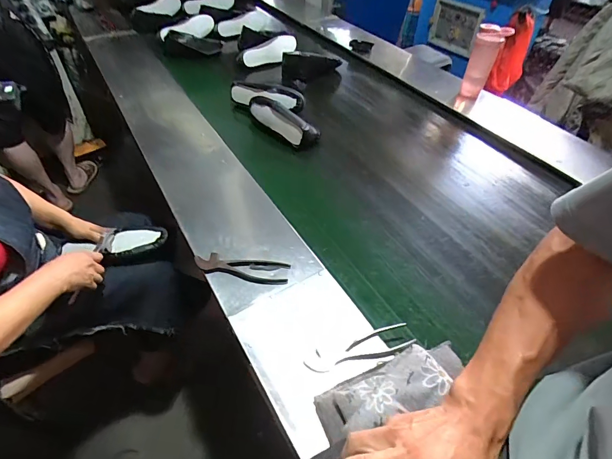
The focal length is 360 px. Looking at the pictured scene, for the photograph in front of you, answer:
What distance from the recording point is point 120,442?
1.105 meters

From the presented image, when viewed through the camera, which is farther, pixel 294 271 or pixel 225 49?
pixel 225 49

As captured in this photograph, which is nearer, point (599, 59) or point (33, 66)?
point (599, 59)

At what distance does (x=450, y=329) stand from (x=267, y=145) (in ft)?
2.571

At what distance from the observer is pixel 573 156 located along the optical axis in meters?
1.327

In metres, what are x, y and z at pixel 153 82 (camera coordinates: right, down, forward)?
(-0.629, -0.607, 1.486)

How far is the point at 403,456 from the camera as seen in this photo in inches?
12.67

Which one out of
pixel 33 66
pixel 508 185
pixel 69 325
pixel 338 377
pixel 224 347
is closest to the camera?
pixel 338 377

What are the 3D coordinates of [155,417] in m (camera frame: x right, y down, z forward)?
(-0.492, 0.616, 1.177)

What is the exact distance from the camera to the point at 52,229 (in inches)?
37.16

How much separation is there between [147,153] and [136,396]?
30.48 inches

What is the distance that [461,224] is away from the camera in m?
0.891

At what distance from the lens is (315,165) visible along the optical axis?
101.3 centimetres

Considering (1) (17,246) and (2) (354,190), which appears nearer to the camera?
(1) (17,246)

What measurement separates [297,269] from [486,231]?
0.474 m

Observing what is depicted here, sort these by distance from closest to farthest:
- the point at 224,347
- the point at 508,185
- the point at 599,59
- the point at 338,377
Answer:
1. the point at 338,377
2. the point at 508,185
3. the point at 224,347
4. the point at 599,59

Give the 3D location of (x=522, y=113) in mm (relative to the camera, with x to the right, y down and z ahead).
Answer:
(832, -448, 1383)

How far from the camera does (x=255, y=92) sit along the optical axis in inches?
46.37

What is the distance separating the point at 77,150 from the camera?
205.7cm

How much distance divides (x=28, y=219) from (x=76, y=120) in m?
1.511

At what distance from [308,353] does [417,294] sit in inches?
10.94

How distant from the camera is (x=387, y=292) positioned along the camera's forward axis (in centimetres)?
75.5

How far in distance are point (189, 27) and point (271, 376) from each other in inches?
70.19
